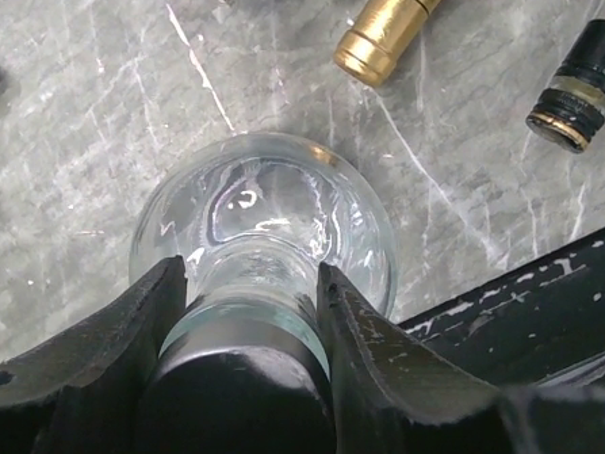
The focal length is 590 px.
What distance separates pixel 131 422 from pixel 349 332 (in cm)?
3.7

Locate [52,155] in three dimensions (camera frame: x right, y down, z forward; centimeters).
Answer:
(-14.4, -4.1, 32.7)

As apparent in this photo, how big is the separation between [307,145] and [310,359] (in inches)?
9.06

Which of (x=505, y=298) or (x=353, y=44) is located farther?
(x=505, y=298)

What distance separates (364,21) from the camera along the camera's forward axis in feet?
0.883

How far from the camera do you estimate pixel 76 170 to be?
0.328 metres

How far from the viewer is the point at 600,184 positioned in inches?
12.74

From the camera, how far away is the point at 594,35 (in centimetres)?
25.0

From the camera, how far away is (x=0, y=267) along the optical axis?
1.113 feet

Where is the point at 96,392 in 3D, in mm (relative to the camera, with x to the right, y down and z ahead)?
(-26, 21, 73)

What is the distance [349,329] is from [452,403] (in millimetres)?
32

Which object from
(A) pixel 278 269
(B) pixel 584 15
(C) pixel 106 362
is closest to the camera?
(C) pixel 106 362

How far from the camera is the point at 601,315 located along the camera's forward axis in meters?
0.335

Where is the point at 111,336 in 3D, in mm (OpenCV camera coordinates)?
(-30, 17, 92)

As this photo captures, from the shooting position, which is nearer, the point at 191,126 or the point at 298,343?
the point at 298,343

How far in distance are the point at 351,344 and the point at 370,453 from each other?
0.028 meters

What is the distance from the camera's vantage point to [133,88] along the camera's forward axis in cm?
31.9

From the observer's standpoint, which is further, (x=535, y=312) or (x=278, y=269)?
(x=535, y=312)

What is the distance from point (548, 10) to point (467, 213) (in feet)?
0.377

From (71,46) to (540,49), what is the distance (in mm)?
256

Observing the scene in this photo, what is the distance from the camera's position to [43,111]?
0.323 metres

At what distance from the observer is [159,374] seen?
9.3cm

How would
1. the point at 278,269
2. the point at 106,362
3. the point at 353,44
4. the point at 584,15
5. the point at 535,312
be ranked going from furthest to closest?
the point at 535,312, the point at 584,15, the point at 353,44, the point at 278,269, the point at 106,362
